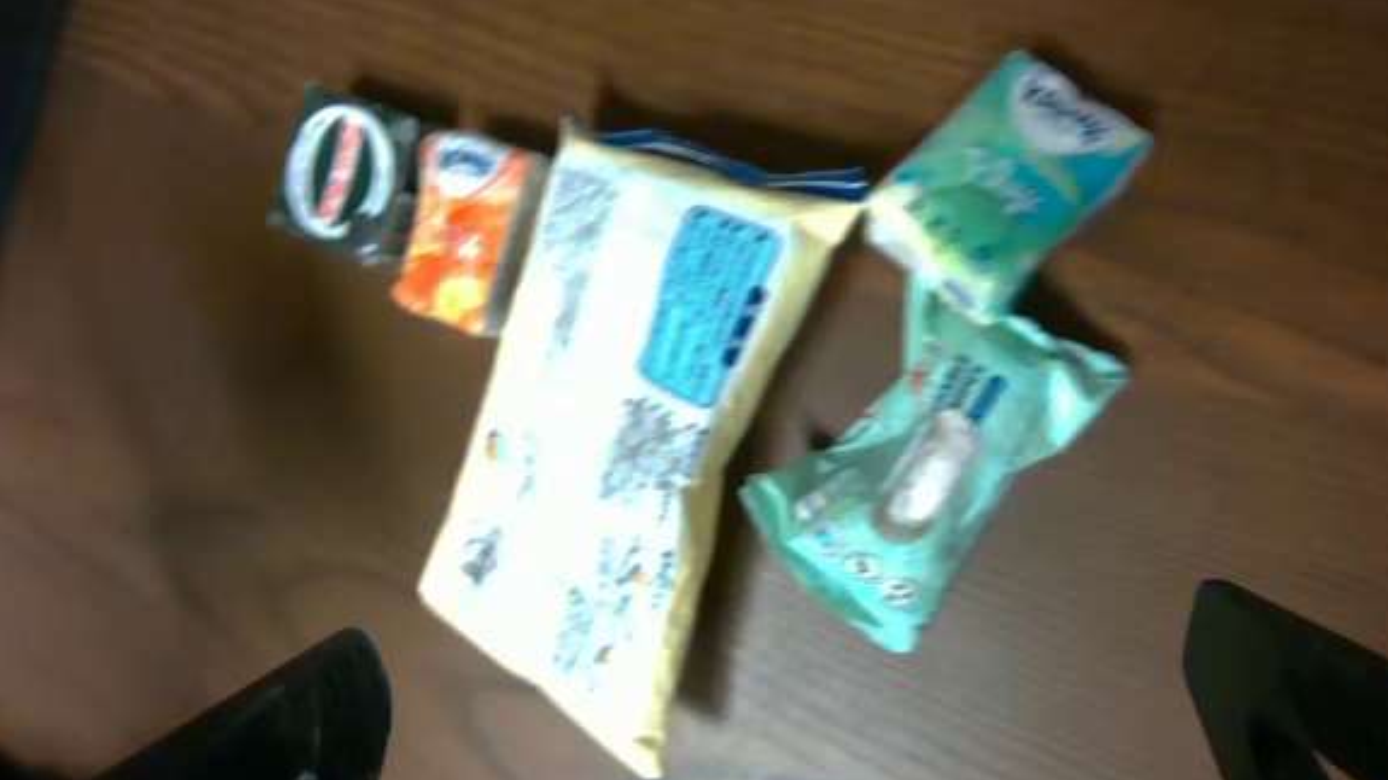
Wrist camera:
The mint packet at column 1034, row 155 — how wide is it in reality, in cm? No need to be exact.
Approximately 5 centimetres.
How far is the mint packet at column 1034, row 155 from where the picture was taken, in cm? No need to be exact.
Approximately 23 centimetres.
